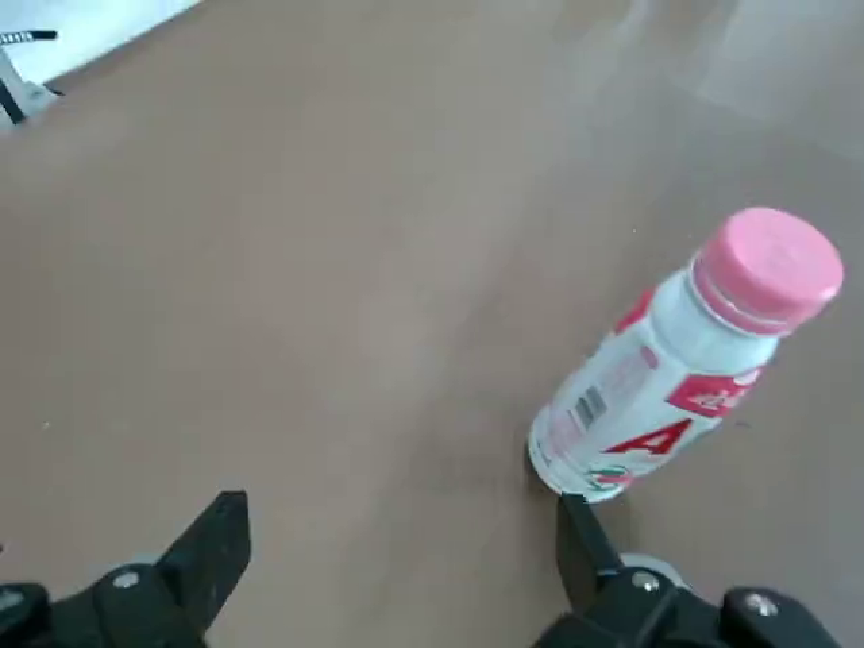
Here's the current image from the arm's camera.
The pink cap: offset from the fingertips, in the hand frame, in inches? Tell me briefly.
Answer: I'd say 4.4 inches to the right, 2.7 inches up and 0.7 inches forward.
Looking at the wrist camera feed, what's the up/down separation between the bottle and the gripper's pointing line, in inches? Tell me briefly.
Answer: You need 1.7 inches up.
left or right of the jaws: the bottle
Tell me briefly.
Answer: Right for the bottle.
What is the distance between the camera and the bottle, in inches? Tell me briefly.
Answer: Maybe 7.3 inches.
